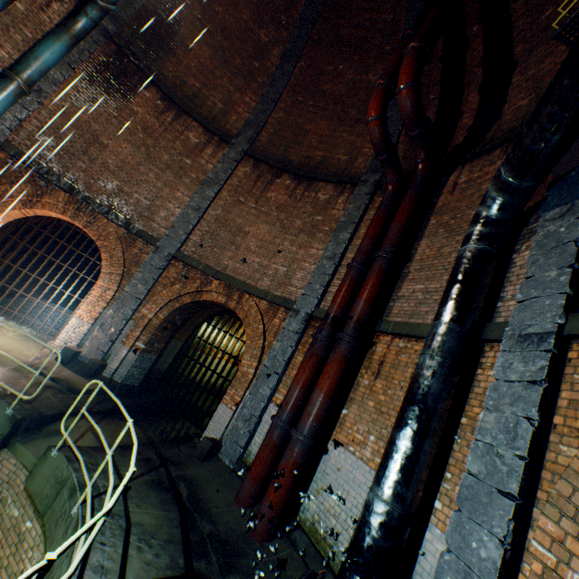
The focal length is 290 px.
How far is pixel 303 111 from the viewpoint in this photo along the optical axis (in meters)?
11.7

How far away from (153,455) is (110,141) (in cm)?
982

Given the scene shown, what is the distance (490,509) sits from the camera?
2.90 meters

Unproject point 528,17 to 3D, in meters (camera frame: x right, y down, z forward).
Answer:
(5.98, -6.80, 7.24)

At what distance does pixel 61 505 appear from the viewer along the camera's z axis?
4.38 metres

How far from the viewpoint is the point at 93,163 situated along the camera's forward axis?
956 centimetres

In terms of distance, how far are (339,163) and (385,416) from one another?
8.95 metres

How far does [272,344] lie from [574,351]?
6.37 m

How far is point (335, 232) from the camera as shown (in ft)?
29.9

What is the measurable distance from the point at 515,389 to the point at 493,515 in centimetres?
131

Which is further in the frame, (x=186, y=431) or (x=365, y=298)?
(x=186, y=431)

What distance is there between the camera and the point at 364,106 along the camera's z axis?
10898mm

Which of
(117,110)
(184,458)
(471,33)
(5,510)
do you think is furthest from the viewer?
(117,110)

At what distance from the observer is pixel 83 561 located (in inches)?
130

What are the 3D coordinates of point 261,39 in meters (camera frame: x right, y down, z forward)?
(-1.12, -9.84, 11.39)

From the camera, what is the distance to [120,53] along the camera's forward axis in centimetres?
977

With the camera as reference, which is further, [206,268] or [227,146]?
[227,146]

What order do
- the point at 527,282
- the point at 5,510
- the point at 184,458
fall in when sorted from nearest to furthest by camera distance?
the point at 527,282
the point at 5,510
the point at 184,458

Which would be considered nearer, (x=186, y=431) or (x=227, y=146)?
(x=186, y=431)

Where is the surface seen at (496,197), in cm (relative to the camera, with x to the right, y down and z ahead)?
(328, -146, 460)

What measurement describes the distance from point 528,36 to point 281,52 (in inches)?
324

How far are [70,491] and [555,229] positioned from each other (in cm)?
805

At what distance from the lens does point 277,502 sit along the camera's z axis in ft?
17.0
